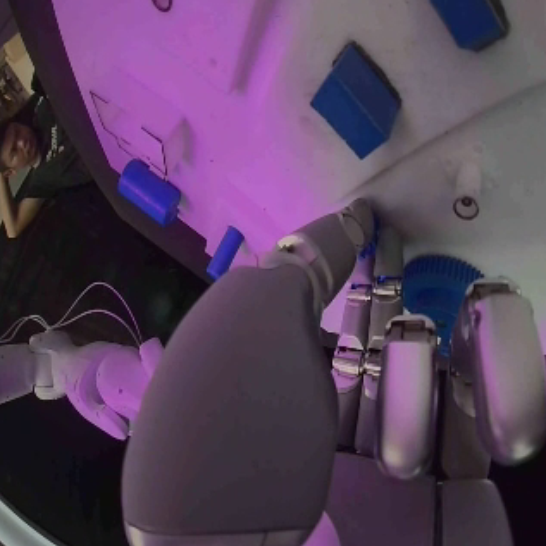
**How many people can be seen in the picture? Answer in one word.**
One

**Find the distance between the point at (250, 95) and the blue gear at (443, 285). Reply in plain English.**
The Euclidean distance from the point at (250, 95) to the blue gear at (443, 285) measures 123 mm.

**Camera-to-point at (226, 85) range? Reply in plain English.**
The point at (226, 85) appears at a camera distance of 94 mm.

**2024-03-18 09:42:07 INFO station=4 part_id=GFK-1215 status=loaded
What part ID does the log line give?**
The part ID in the log line is GFK-1215.

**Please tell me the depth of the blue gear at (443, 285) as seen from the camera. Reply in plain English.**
The camera sees the blue gear at (443, 285) at a depth of 102 mm.

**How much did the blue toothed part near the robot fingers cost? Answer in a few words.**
Can't tell from the photo.

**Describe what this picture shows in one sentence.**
A robotic hand reaches over a pale surface lit partly in purple, with blue plastic shapes lying on it.

